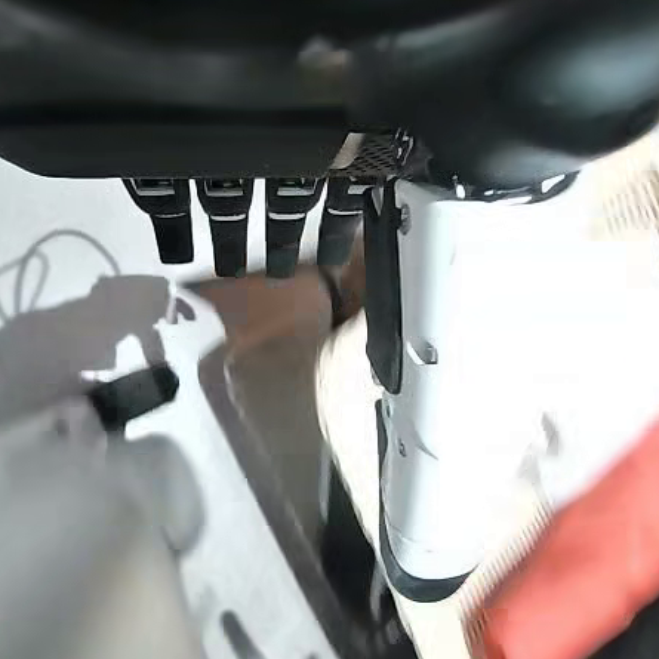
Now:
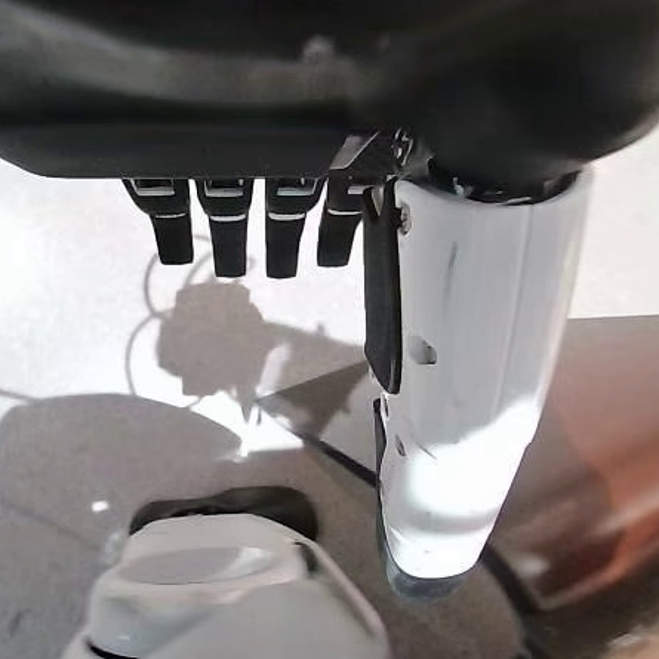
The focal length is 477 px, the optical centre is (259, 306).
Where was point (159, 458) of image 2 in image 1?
[94, 332]
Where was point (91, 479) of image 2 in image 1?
[37, 357]
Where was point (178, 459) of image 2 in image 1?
[111, 331]
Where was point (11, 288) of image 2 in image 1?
out of view
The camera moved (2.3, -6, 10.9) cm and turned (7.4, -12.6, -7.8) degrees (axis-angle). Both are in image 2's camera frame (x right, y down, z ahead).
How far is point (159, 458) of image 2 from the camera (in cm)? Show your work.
Match in image 1: (94, 332)
Lens distortion: small
Corrected for the turn = (94, 332) rotated by (-7.4, 12.6, 7.8) degrees = (197, 377)
Disparity in y = 377 − 458 = -81 px
Pixels from centre = 377 − 306 = 71 px
Depth = (focal length × move down − pixels from centre × move ahead) ÷ disparity = (477 × (-6) − 71 × 10.9) ÷ (-81) = (-2862 − 773.9) ÷ (-81) = -3635.9 ÷ (-81) = 44.9 cm
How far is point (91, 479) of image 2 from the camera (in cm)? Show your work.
Match in image 1: (37, 357)
Lens distortion: small
Corrected for the turn = (37, 357) rotated by (-7.4, 12.6, 7.8) degrees = (143, 392)
Disparity in y = 392 − 479 = -87 px
Pixels from centre = 392 − 306 = 86 px
Depth = (focal length × move down − pixels from centre × move ahead) ÷ disparity = (477 × (-6) − 86 × 10.9) ÷ (-87) = (-2862 − 937.4) ÷ (-87) = -3799.4 ÷ (-87) = 43.7 cm
